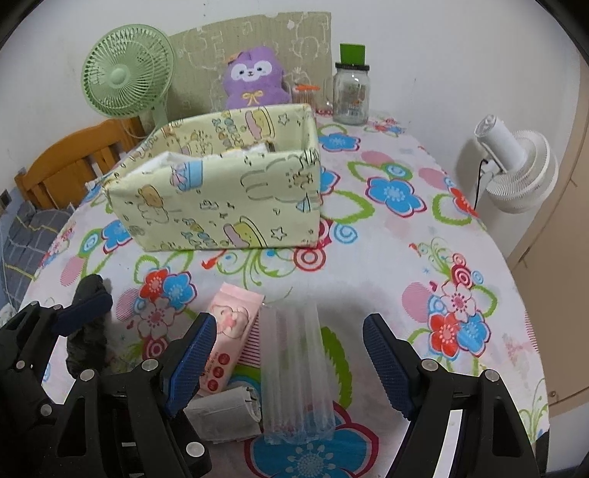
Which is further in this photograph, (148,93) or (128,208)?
(148,93)

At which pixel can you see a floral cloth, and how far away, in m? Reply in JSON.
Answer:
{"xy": [406, 241], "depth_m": 0.224}

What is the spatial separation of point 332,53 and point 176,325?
634 millimetres

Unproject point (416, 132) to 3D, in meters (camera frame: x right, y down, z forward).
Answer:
(0.361, -0.322, 0.585)

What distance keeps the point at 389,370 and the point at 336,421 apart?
0.261 ft

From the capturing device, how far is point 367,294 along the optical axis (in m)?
0.19

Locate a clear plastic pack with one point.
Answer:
(295, 368)

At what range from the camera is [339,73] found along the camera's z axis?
1.288ft

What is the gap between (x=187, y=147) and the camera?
0.29 metres

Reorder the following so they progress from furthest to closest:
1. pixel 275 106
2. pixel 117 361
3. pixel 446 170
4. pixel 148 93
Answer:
1. pixel 446 170
2. pixel 148 93
3. pixel 275 106
4. pixel 117 361

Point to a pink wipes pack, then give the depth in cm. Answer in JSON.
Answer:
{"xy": [230, 337], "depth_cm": 15.7}

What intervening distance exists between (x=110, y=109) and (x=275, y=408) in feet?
1.84

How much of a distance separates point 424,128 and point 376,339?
0.70 metres

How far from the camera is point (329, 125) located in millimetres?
462

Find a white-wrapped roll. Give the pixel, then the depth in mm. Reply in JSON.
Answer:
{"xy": [226, 414], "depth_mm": 109}

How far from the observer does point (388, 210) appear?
0.848 feet

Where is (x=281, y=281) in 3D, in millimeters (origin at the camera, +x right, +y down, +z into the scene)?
(-11, 36, 201)

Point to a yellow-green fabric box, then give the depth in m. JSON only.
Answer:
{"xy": [222, 195], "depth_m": 0.174}

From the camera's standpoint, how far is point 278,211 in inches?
7.41

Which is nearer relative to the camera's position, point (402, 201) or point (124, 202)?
point (124, 202)

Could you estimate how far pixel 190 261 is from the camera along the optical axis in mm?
221

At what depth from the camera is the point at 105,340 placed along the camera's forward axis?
0.15 m
